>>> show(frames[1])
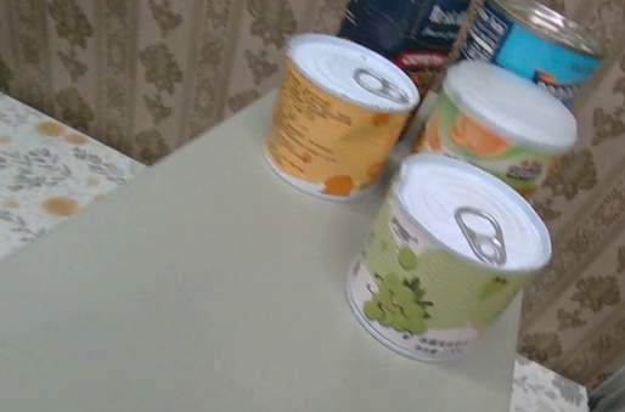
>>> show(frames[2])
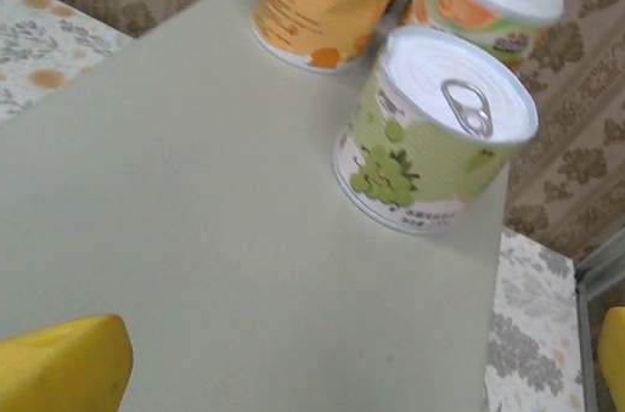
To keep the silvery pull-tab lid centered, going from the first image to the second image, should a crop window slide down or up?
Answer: up
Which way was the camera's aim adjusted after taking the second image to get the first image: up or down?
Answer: up
